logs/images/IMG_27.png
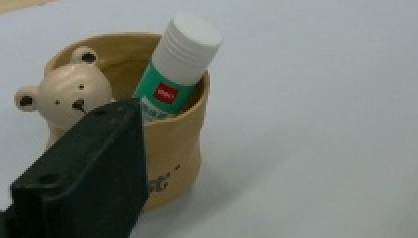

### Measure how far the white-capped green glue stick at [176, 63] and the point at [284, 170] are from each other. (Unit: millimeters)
118 millimetres

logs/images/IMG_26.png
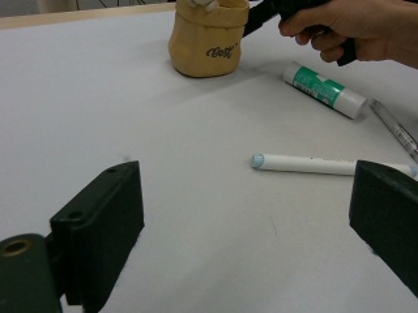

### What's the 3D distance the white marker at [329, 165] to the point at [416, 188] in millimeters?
159 millimetres

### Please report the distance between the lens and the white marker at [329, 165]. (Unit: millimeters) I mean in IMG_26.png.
226 millimetres

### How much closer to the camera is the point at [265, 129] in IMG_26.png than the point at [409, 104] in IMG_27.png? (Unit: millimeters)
63 millimetres

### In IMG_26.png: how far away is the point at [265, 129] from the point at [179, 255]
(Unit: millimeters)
150 millimetres

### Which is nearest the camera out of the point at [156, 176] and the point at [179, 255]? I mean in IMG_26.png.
the point at [179, 255]

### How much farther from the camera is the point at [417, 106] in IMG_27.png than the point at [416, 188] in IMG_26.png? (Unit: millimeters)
258 millimetres

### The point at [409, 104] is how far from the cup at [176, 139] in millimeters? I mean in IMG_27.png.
216 millimetres

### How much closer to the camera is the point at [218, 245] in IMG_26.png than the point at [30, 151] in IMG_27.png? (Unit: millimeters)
99 millimetres

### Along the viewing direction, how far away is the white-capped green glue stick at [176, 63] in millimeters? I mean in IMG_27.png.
198 millimetres

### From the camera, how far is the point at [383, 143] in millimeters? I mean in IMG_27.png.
303 millimetres

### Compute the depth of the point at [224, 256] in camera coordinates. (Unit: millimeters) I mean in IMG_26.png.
169 millimetres

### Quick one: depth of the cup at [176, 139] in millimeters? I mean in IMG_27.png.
208 millimetres

